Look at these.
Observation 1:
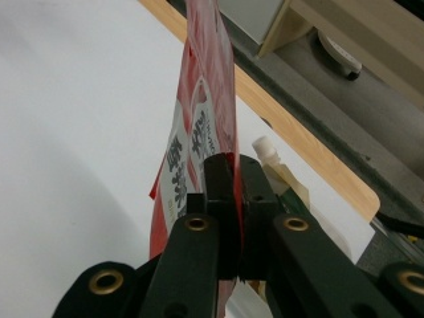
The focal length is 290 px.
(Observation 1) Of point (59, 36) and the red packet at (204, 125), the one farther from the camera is point (59, 36).
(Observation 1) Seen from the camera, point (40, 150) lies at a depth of 36.8 cm.
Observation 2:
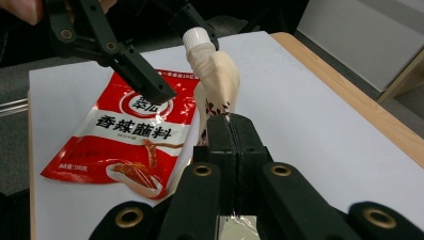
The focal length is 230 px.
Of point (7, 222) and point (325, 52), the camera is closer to point (7, 222).
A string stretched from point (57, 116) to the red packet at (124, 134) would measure 11.6 cm.
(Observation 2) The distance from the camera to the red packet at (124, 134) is 31.8 cm.
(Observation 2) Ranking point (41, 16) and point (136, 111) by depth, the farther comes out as point (136, 111).
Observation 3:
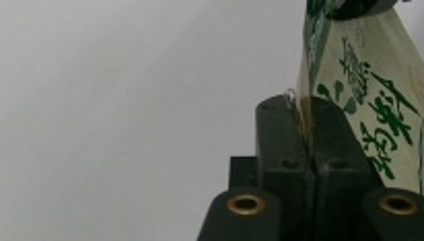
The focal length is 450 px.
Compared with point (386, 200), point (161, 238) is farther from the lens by 15.2 cm.
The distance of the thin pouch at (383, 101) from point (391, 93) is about 0.6 cm.
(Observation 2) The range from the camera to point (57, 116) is 34.1 cm.
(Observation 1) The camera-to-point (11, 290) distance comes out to 28.1 cm.
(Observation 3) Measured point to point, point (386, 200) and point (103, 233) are 18.2 cm apart.
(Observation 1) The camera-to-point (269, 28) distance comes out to 154.8 cm.
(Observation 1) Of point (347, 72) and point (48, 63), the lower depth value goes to point (48, 63).
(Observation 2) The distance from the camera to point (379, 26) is 123.6 cm.
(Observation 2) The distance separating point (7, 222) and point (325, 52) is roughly 172.7 cm.
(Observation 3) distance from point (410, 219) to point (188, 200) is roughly 17.2 cm
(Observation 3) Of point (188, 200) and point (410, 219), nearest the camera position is point (410, 219).
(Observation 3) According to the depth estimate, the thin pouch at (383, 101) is 16.0 cm from the camera.
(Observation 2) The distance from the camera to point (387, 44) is 123.4 cm.
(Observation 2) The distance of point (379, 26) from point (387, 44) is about 10.4 cm.
